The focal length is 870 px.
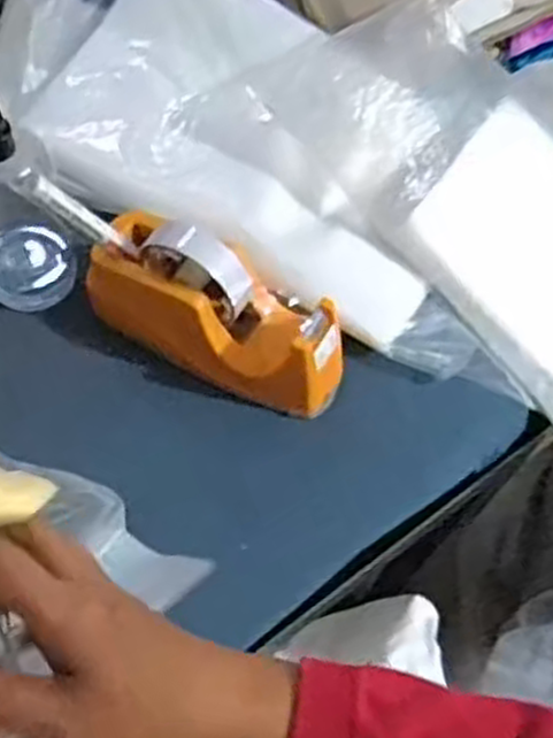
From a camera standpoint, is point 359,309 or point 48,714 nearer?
point 48,714

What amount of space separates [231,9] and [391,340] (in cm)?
32.2

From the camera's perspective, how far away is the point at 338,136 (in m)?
0.682

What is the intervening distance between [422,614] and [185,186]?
384 millimetres

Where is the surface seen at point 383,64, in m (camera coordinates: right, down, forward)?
(0.083, -0.238, 0.708)

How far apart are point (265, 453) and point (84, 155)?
28.2 cm

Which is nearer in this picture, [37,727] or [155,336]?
[37,727]

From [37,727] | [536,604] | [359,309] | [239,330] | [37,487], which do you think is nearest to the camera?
[37,727]

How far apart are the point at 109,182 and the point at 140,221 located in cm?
7.6

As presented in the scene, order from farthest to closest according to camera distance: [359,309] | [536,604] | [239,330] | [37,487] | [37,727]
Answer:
[536,604]
[359,309]
[239,330]
[37,487]
[37,727]

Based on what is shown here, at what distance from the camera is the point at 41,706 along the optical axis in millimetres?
313

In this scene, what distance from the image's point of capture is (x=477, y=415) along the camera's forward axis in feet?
2.176

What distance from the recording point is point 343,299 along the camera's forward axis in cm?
69.3

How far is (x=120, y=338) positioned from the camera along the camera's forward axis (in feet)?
2.231

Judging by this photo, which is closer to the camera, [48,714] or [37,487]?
[48,714]

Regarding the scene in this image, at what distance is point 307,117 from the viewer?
26.92 inches

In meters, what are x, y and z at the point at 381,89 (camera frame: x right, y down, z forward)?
(0.077, -0.208, 0.671)

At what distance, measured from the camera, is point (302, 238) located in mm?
698

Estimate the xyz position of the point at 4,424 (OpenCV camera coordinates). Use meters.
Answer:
(-0.205, 0.042, 0.642)

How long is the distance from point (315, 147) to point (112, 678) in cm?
48.3

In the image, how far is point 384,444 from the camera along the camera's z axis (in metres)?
0.654

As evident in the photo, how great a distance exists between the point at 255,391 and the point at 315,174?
0.610 feet

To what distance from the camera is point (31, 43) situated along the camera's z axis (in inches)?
29.25
